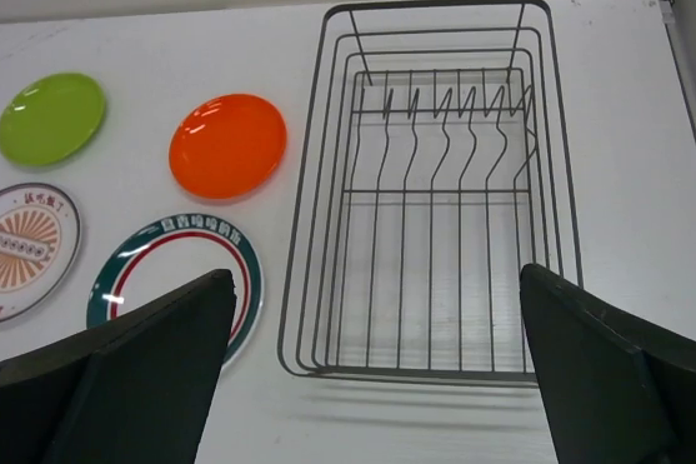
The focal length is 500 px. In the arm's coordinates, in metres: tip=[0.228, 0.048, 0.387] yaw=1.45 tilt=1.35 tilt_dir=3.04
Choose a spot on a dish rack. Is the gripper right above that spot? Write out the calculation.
Dish rack: pixel (434, 189)
Where the gripper would land: (431, 404)
Error right in the image ≈ 0.015 m
Error up in the image ≈ 0.233 m
Image right, in the arm's axes = (cos(yaw), sin(yaw)) = (cos(1.45), sin(1.45)) = (0.121, 0.993)
Image up, in the arm's axes = (-sin(yaw), cos(yaw)) = (-0.993, 0.121)
Move = error right · image right + error up · image up = 0.015 · (0.121, 0.993) + 0.233 · (-0.993, 0.121) = (-0.230, 0.043) m
Target = tip + move = (0.228, 0.048) + (-0.230, 0.043) = (-0.002, 0.091) m
Distance to move = √((-0.230)² + 0.043²) = 0.234 m
Lined up (within 0.02 m)? 0.234 ≥ 0.02, so no
